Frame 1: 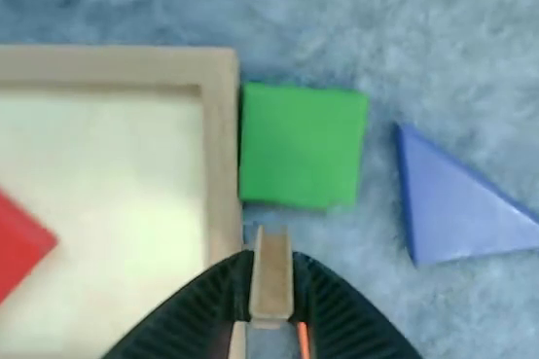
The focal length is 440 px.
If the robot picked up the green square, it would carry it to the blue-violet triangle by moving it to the right in the frame.
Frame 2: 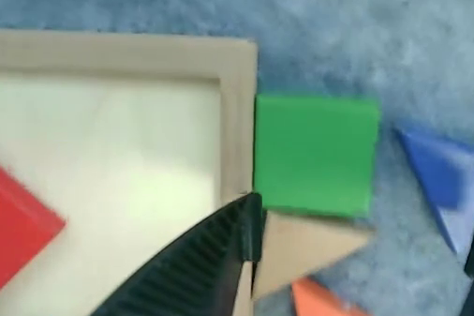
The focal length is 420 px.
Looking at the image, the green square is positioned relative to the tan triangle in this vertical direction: up.
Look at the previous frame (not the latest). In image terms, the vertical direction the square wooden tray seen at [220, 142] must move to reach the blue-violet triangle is down.
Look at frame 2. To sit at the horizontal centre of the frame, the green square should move left.
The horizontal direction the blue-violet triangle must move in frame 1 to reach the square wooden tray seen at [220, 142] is left.
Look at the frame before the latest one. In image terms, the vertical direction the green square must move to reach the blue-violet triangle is down.
